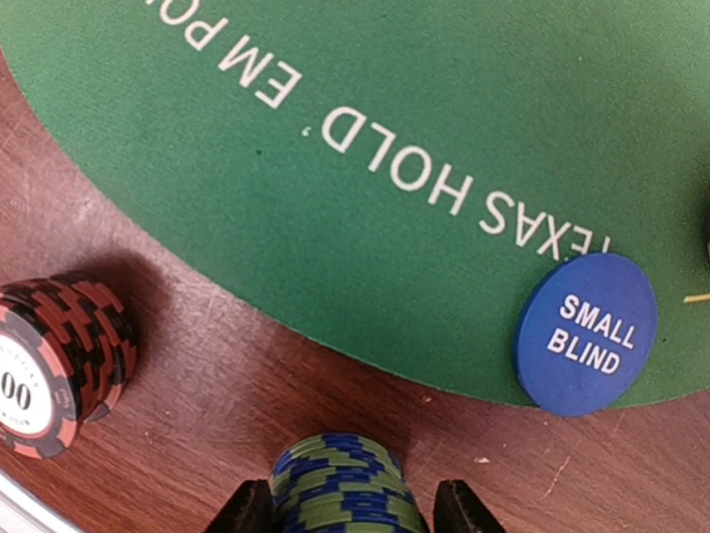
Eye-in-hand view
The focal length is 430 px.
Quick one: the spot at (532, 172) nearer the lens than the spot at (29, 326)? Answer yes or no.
No.
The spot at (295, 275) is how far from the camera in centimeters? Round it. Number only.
10
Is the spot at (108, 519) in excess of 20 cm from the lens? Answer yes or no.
No.
